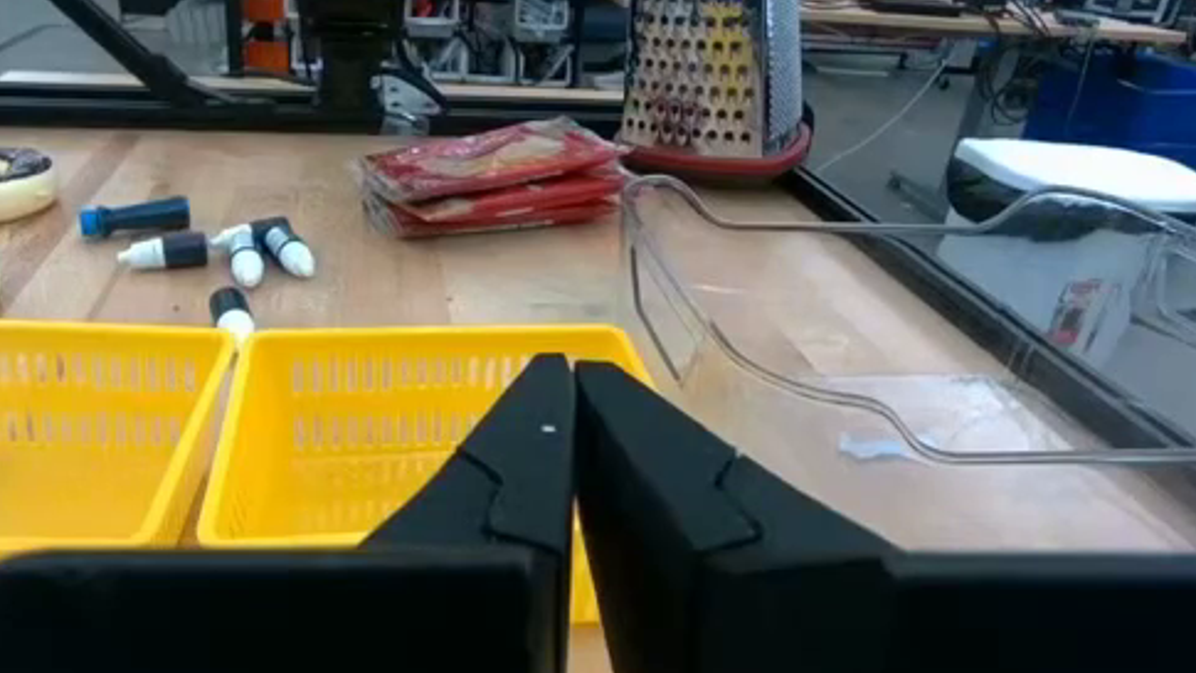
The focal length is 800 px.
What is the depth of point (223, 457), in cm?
25.5
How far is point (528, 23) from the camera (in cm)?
227.2
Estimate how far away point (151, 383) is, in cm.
30.9
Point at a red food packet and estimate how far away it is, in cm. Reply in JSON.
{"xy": [538, 149], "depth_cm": 56.0}
